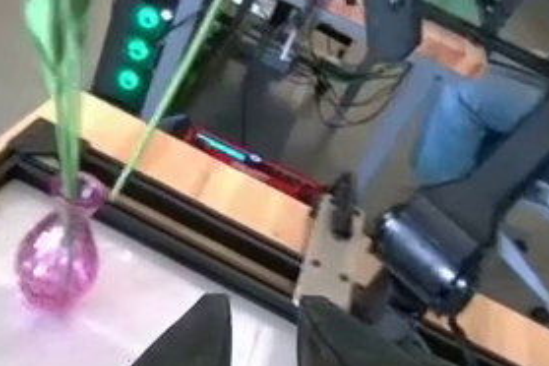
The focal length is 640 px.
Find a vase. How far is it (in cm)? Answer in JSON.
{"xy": [58, 252], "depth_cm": 45.8}
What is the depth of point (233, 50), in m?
2.474
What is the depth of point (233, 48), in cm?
247.8
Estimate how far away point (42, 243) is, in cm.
45.9
